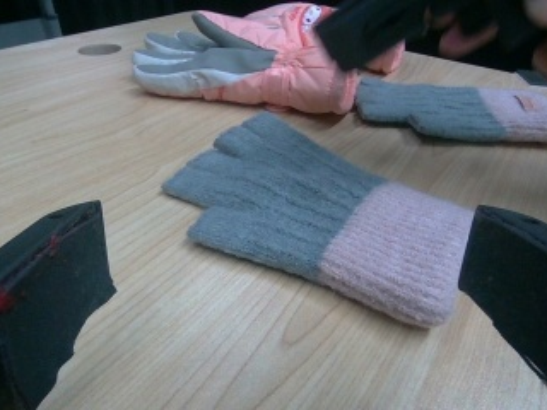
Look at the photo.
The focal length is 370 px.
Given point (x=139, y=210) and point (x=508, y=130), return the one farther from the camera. point (x=508, y=130)
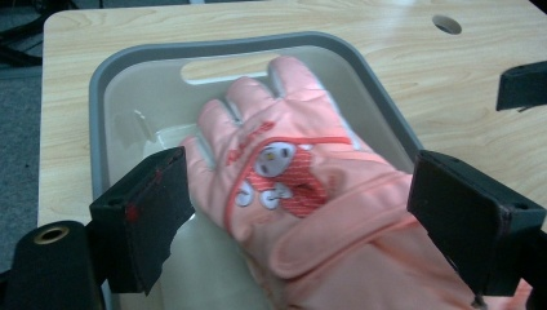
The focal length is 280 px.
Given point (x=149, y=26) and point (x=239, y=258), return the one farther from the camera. point (x=149, y=26)
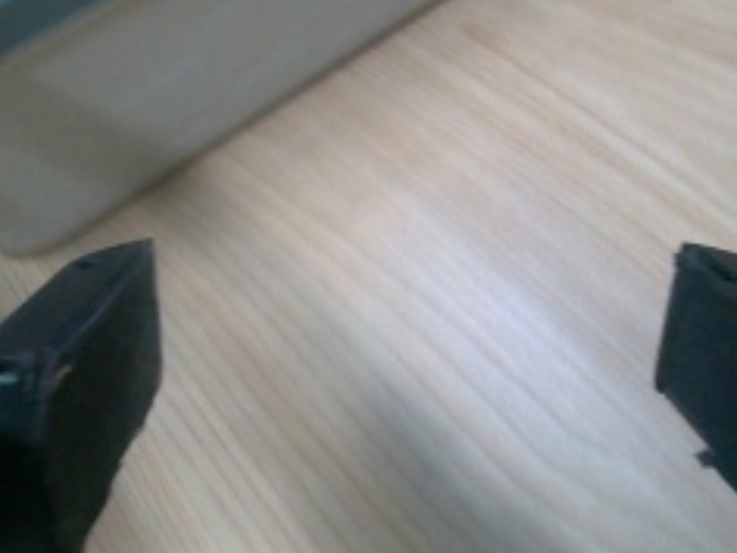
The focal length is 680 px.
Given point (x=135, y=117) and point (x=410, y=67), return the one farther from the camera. point (x=410, y=67)
